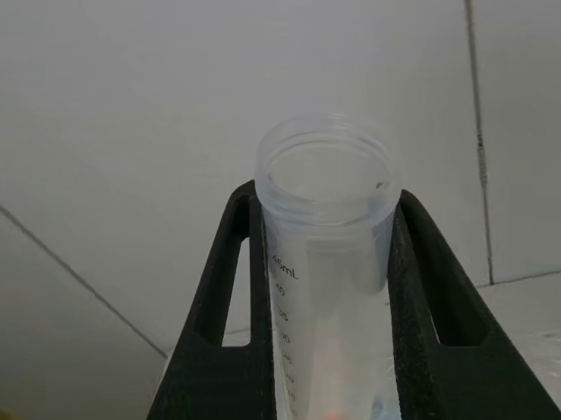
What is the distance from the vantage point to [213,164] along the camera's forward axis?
1.321ft

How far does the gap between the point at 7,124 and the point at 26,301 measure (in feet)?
0.985

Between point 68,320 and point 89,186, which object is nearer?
point 89,186

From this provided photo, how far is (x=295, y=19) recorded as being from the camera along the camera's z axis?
1.008ft

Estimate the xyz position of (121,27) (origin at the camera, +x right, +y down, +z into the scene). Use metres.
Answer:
(-0.101, -0.117, 0.313)

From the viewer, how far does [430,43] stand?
1.044 ft

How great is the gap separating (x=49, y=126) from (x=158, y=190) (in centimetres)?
10.0

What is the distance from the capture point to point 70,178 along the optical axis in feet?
1.383

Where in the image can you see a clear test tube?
(327, 260)

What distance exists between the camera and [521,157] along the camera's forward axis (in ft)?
1.294

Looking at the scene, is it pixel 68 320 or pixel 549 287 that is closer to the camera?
pixel 549 287

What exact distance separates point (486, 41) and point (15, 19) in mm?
303

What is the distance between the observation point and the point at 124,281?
0.545 metres

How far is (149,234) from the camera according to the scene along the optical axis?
477mm

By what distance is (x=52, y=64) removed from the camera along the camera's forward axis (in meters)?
0.335

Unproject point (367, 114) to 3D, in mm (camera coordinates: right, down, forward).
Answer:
(65, -71, 362)

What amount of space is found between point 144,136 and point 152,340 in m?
0.364

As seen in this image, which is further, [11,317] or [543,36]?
[11,317]
